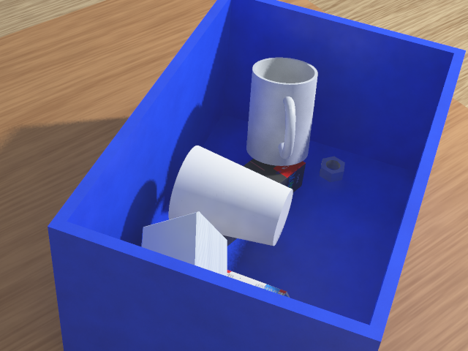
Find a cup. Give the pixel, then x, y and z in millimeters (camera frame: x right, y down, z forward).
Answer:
[230, 197], at (-3, 20, 742)

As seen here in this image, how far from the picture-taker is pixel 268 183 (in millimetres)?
754

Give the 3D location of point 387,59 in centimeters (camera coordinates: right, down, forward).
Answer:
(16.0, -12.1, 85.2)

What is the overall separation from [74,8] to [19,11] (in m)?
0.146

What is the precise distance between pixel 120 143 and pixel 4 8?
1.658 m

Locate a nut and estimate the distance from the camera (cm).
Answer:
[333, 165], 92.5 cm

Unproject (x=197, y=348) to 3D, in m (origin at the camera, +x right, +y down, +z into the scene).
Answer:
(-0.030, 0.138, 0.651)

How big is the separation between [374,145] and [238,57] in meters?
0.184

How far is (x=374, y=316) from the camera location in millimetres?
578

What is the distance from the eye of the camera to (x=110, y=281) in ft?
2.079

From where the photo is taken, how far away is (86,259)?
2.052 feet

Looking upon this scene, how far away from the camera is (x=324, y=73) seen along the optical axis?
89.2 cm

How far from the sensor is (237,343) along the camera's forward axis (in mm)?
626

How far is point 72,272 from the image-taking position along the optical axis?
25.37 inches

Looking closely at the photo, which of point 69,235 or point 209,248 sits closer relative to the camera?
point 69,235

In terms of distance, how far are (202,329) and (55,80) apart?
0.490 meters

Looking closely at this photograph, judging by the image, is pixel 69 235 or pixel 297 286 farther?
pixel 297 286

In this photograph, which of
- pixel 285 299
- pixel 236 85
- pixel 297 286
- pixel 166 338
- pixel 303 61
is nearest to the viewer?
pixel 285 299

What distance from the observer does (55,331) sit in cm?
75.0
